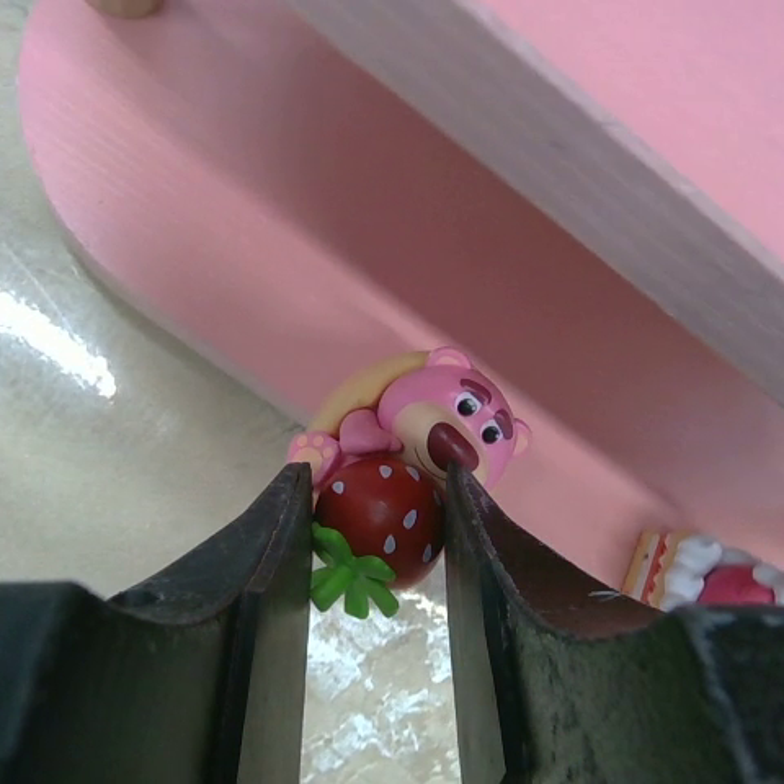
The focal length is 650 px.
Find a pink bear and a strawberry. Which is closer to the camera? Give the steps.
Pink bear: at (440, 415), depth ≈ 15.2 cm
Strawberry: at (378, 510), depth ≈ 13.2 cm
Comparison: 13.2 < 15.2
Closer: strawberry
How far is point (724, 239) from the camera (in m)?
0.06
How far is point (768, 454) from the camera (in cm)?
27.1
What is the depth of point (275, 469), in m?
0.24
